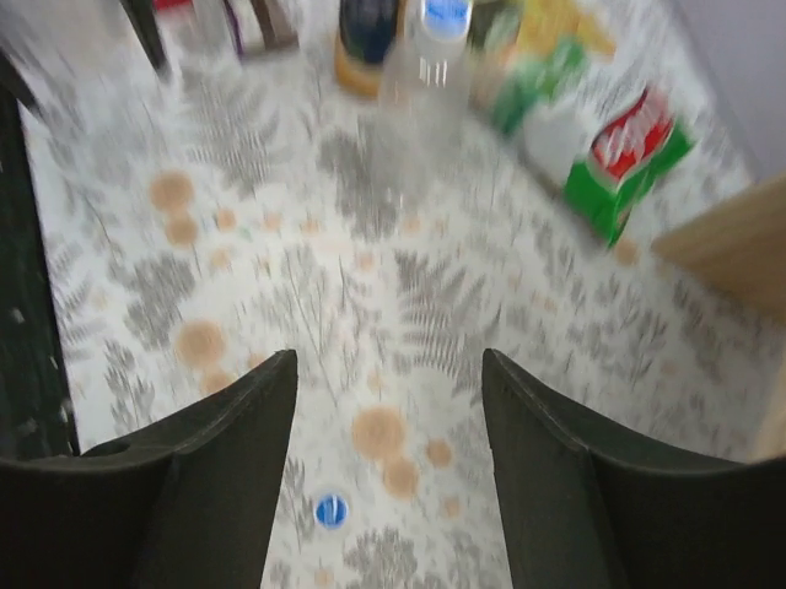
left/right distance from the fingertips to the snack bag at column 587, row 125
right: 0.162 m

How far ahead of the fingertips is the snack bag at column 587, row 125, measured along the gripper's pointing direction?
0.287 m

